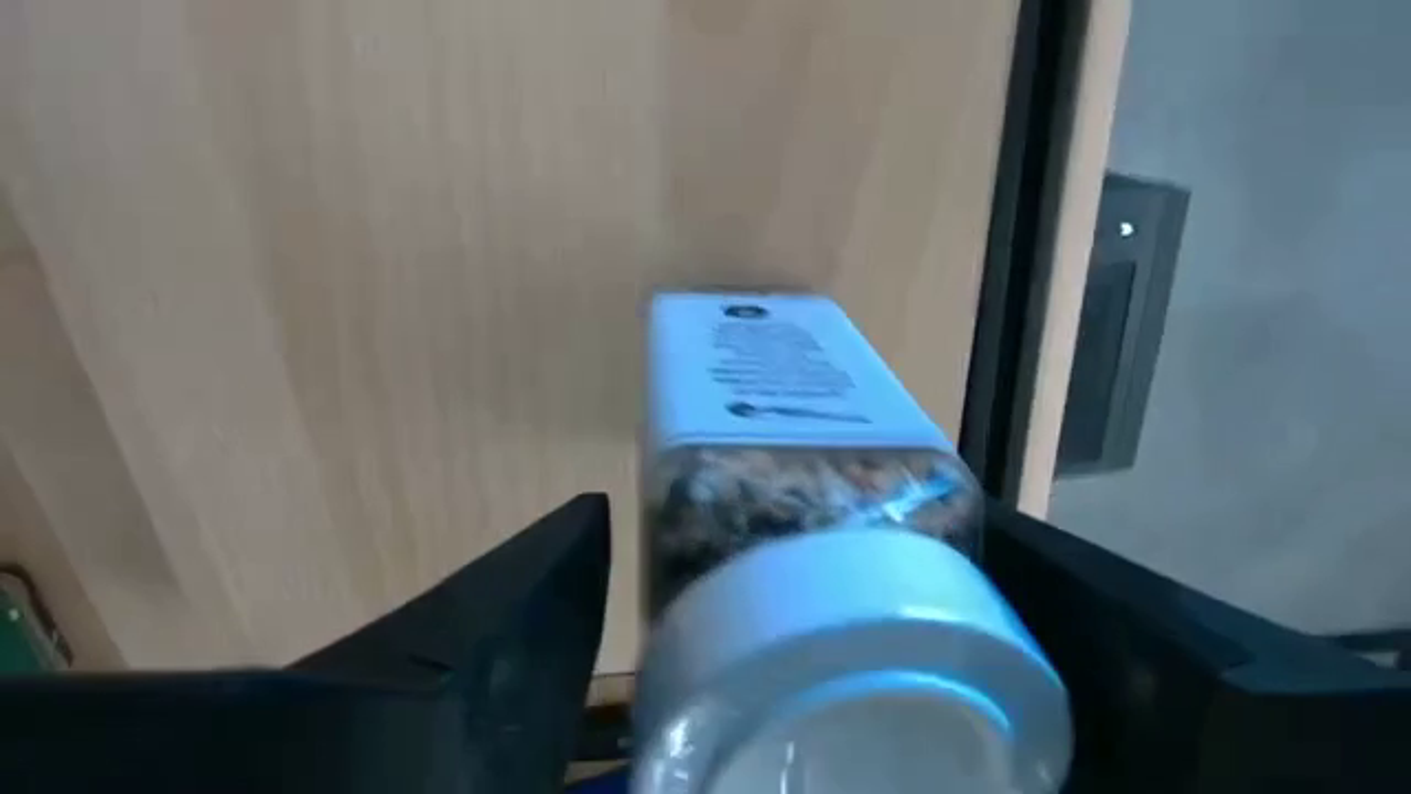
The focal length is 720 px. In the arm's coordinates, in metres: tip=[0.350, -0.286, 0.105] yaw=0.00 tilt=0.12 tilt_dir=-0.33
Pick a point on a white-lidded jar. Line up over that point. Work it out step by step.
White-lidded jar: at (845, 673)
Going straight down, the gripper lands at: (786, 522)
Gap right in the picture ≈ -0.004 m
Gap up in the picture ≈ 0.013 m, ignoring height (the point only appears below the landing spot because of the viewpoint)
Picture right, in the arm's axes = (cos(yaw), sin(yaw)) = (cos(0.00), sin(0.00)) = (1.000, 0.000)
Picture up, in the arm's axes = (-sin(yaw), cos(yaw)) = (0.000, 1.000)
Move = gap right × picture right + gap up × picture up = -0.004 × (1.000, 0.000) + 0.013 × (0.000, 1.000) = (-0.004, 0.013) m
Goal = tip + move = (0.350, -0.286) + (-0.004, 0.013) = (0.346, -0.273) m
Distance to move = √((-0.004)² + 0.013²) = 0.014 m
Lined up to begin with (within 0.02 m)? 0.014 < 0.02, so yes
